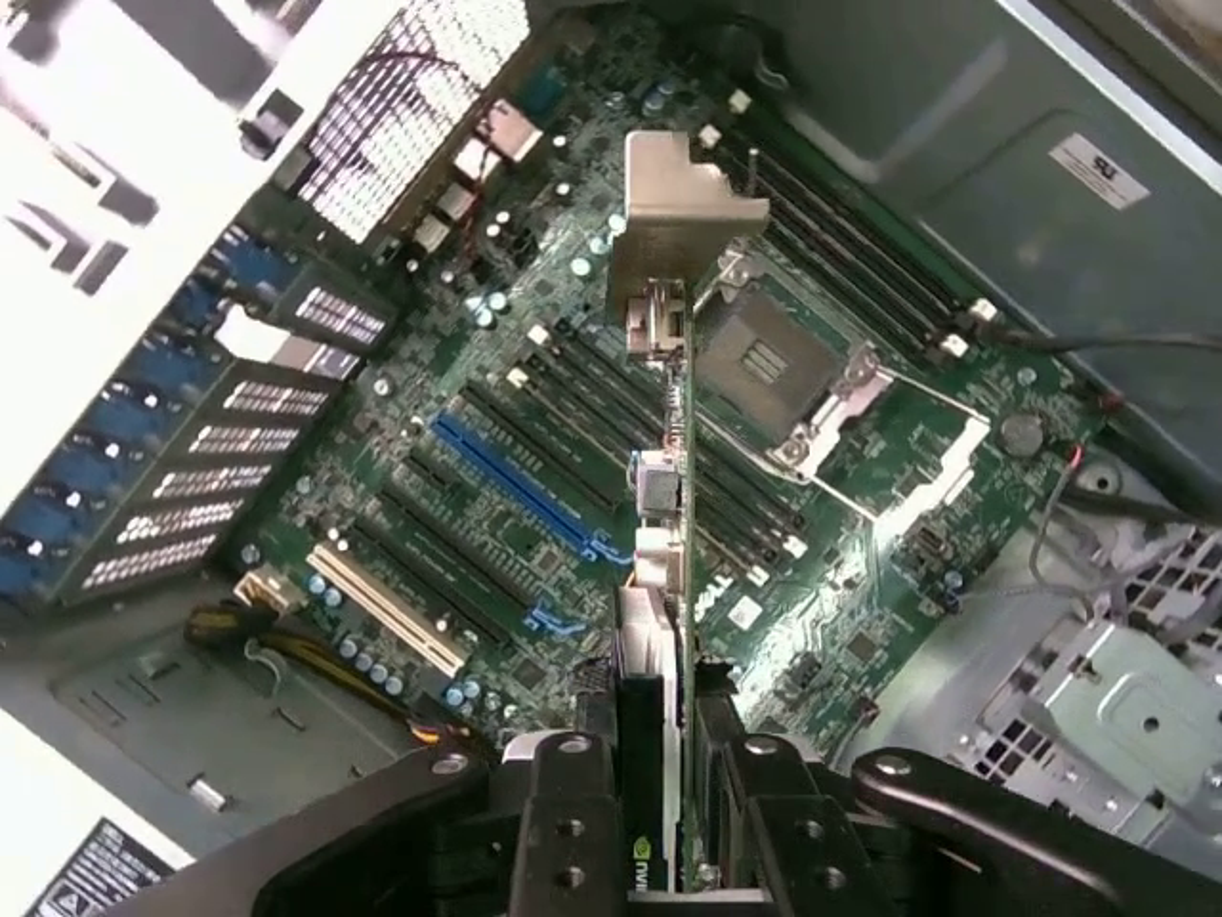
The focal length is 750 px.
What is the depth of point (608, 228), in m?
0.35
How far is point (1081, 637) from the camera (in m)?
0.28
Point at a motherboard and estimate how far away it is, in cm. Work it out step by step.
Location: (451, 526)
Edges: (450, 710), (868, 198)
Size in pixels = √((868 - 450)² + (710 - 198)²) = 661 px
Actual size ≈ 30.6 cm
Distance = focal length × actual size / size in pixels = 750 × 30.6 / 661 = 34.7 cm
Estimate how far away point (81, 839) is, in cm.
20.9
